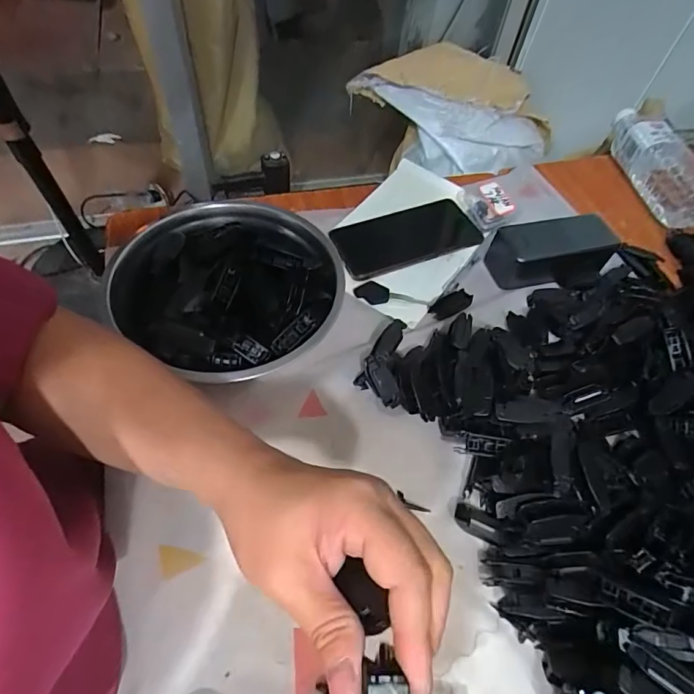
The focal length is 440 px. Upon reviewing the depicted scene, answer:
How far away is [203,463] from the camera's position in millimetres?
219

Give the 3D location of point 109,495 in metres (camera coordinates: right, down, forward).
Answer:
(-0.175, 0.109, 0.326)

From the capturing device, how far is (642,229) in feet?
1.80

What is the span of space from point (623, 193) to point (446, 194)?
0.710ft

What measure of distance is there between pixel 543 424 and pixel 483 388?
0.195ft

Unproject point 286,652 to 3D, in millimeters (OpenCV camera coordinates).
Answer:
(-40, 204, 295)

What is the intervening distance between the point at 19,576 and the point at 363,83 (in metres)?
1.12

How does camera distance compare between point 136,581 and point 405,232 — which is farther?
point 405,232

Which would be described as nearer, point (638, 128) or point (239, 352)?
point (239, 352)

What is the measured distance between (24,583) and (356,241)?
1.378ft

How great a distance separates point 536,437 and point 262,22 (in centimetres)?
176.0

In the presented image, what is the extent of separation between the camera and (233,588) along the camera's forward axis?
0.31m

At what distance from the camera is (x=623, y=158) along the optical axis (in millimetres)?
596

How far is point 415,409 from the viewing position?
388 mm

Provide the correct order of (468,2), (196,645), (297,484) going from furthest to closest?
(468,2), (196,645), (297,484)

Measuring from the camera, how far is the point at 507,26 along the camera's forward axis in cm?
103.1

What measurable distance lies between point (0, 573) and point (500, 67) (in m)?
1.20

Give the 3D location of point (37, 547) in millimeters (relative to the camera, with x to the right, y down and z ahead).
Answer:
(-133, 86, 191)

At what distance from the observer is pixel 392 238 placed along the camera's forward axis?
1.684 feet

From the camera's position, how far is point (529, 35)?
3.389 feet

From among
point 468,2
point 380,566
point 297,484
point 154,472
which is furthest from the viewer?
point 468,2

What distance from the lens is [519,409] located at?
357mm

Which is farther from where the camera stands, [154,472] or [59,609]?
[154,472]
